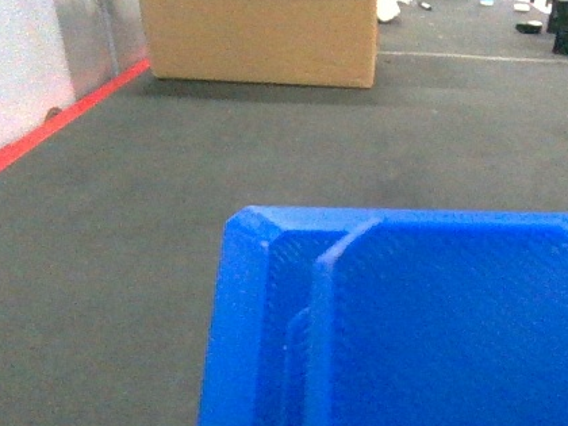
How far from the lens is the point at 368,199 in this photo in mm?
685

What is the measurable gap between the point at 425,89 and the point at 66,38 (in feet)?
2.248

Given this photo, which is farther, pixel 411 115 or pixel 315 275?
pixel 411 115

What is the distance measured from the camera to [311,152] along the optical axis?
0.827m

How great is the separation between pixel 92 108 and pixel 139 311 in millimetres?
635

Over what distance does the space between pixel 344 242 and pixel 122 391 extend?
38.7cm

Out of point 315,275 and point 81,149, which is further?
point 81,149

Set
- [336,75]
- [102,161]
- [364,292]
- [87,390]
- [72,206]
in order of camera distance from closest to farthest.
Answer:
[364,292] < [87,390] < [72,206] < [102,161] < [336,75]

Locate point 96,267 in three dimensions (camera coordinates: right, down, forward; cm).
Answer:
(-18.4, 5.5, 56.6)

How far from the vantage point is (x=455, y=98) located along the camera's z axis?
1.083 m

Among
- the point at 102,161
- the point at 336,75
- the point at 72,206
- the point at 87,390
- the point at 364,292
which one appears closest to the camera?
the point at 364,292

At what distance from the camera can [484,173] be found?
0.750 meters

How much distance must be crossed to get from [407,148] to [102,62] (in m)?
0.693

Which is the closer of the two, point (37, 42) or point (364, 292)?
point (364, 292)

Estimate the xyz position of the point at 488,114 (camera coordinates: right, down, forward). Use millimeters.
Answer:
(376, -181, 984)

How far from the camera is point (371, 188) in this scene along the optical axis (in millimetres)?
710

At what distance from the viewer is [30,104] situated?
954 mm

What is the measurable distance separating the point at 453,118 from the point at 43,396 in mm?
796

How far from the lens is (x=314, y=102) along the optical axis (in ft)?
3.459

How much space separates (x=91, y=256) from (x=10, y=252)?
0.287 feet

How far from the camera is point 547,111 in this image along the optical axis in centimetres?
100.0

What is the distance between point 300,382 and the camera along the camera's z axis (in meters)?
0.067

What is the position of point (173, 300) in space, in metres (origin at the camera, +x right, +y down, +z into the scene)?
(-0.099, 0.081, 0.509)
